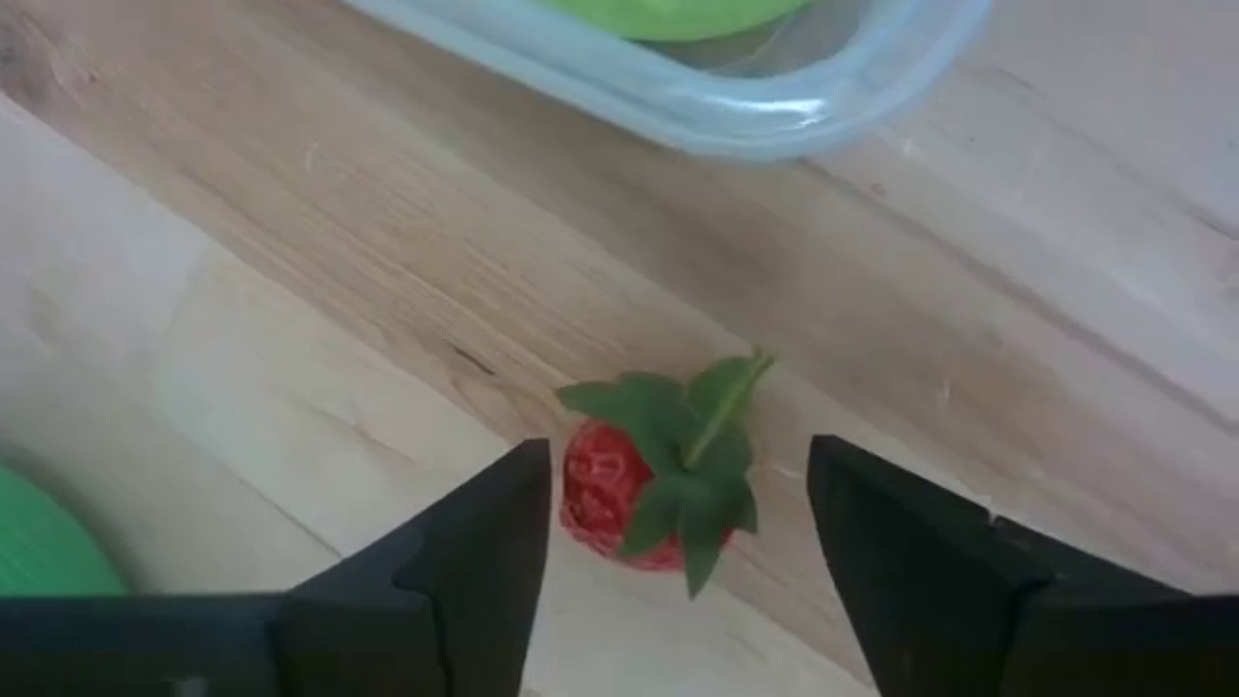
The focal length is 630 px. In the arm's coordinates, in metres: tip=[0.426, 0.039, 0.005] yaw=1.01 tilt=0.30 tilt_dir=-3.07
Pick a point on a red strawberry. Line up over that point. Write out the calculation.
Red strawberry: pixel (630, 490)
Going straight down, the gripper lands at: (683, 458)
Offset right in the picture ≈ -0.008 m
Offset up in the picture ≈ -0.005 m
Picture right, in the arm's axes = (cos(yaw), sin(yaw)) = (cos(1.01), sin(1.01)) = (0.532, 0.847)
Picture up, in the arm's axes = (-sin(yaw), cos(yaw)) = (-0.847, 0.532)
Move = offset right × picture right + offset up × picture up = -0.008 × (0.532, 0.847) + (-0.005) × (-0.847, 0.532) = (0.000, -0.009) m
New position = tip + move = (0.426, 0.039) + (0.000, -0.009) = (0.426, 0.030) m
Length of the move = √(0.000² + (-0.009)²) = 0.009 m
Lined up before moving (within 0.02 m)? 0.009 < 0.02, so yes
